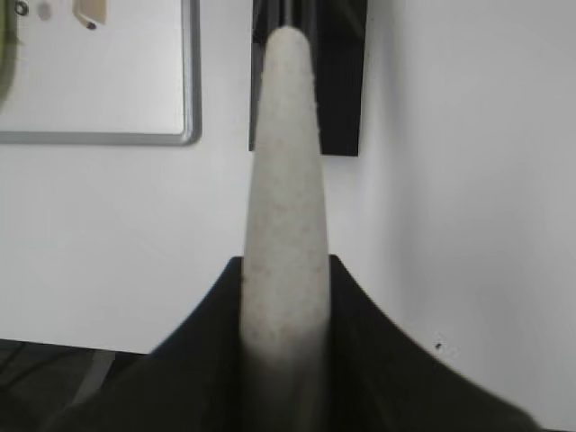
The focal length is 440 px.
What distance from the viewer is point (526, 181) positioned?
302 mm

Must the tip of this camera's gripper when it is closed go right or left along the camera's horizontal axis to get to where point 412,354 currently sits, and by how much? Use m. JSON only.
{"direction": "right", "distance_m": 0.022}

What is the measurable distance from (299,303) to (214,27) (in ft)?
0.874

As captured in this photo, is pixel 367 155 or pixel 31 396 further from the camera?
pixel 31 396

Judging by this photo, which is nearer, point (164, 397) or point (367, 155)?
point (164, 397)

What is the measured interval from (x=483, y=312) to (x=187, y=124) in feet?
0.815

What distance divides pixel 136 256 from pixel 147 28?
0.164 metres

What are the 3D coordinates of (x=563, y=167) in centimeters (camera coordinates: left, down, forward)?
(-18.4, -2.1, 29.9)

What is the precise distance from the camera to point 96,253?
338 mm

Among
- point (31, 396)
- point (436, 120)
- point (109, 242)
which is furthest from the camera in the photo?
point (31, 396)

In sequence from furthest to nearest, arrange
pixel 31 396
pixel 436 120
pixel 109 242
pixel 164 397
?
pixel 31 396
pixel 109 242
pixel 436 120
pixel 164 397

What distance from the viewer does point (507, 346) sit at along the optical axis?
317 mm

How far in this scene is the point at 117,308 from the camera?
34.1cm

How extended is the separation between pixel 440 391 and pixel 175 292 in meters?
0.297

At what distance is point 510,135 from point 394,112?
0.078 metres

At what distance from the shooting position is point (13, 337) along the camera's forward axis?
35.3cm

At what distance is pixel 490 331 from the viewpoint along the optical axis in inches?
12.48

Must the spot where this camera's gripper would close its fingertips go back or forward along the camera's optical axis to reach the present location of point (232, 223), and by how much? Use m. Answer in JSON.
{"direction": "forward", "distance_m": 0.204}

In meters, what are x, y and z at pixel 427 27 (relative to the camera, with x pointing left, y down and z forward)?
(-0.091, -0.114, 0.296)

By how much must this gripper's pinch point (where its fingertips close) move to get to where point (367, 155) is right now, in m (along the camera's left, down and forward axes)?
(-0.056, -0.056, 0.189)

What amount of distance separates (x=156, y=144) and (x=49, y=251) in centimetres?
12.1

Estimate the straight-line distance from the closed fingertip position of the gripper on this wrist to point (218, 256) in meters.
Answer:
0.215

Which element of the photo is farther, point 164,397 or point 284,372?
point 284,372

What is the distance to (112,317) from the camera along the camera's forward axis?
34.3 centimetres

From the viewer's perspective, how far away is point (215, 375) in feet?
0.226

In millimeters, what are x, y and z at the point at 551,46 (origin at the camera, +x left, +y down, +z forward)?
(-170, -100, 290)

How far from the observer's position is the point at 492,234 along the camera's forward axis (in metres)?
0.309
